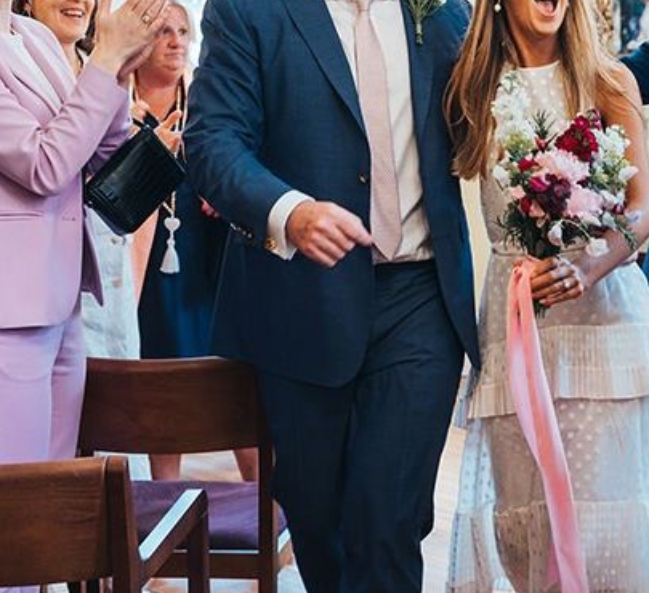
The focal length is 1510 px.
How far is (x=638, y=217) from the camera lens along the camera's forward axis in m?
3.14

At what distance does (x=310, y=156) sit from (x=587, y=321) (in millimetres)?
708

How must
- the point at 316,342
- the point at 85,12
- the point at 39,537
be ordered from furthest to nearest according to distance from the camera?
the point at 85,12 > the point at 316,342 > the point at 39,537

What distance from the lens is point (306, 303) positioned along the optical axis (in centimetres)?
300

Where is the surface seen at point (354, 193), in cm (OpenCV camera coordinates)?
(6, -21, 304)

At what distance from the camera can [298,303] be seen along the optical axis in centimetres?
301

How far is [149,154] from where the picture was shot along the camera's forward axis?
3.11 m

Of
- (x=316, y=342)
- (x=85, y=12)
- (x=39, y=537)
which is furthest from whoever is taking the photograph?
(x=85, y=12)

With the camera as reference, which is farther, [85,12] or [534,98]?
[85,12]

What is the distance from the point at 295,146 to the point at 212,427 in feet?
1.92

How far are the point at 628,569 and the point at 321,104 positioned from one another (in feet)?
3.86

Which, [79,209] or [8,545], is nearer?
[8,545]

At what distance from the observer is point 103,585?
10.8ft

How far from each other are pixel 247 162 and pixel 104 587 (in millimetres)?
1012

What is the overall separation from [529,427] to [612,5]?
4.63 meters

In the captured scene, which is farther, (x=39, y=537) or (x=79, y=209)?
(x=79, y=209)

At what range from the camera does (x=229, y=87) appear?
119 inches

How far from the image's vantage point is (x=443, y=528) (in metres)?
5.28

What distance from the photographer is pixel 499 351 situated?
3.25 m

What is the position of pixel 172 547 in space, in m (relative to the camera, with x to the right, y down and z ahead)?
(-0.25, 0.41, 2.52)

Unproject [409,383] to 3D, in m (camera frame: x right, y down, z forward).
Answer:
(0.17, 0.17, 3.04)

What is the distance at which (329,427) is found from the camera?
3.07 meters

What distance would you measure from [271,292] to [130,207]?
1.12 feet
